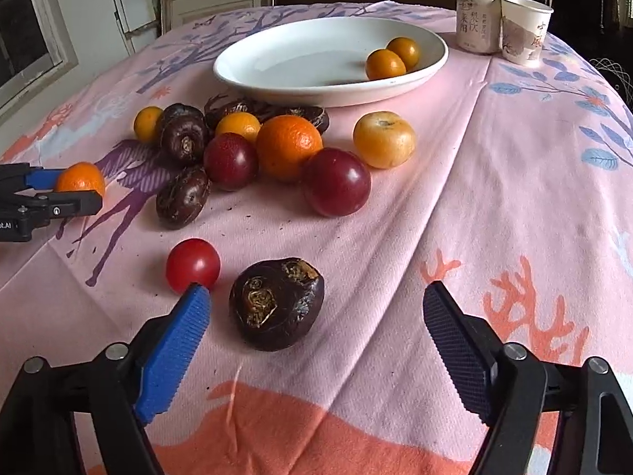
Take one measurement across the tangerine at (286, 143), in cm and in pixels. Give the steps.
Actual size ≈ 4.3 cm
Opposite edges: (265, 173), (305, 118)
Size in pixels = sqrt((305 - 265)^2 + (173 - 118)^2) = 68 px
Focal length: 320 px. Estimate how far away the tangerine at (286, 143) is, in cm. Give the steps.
Distance from the camera = focal length * actual size / size in pixels = 320 * 4.3 / 68 = 20.2 cm
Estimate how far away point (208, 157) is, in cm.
20.6
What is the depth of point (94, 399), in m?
0.05
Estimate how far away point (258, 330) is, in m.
0.13
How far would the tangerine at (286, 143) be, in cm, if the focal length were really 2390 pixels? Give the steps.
Distance from the camera = focal length * actual size / size in pixels = 2390 * 4.3 / 68 = 151.1 cm
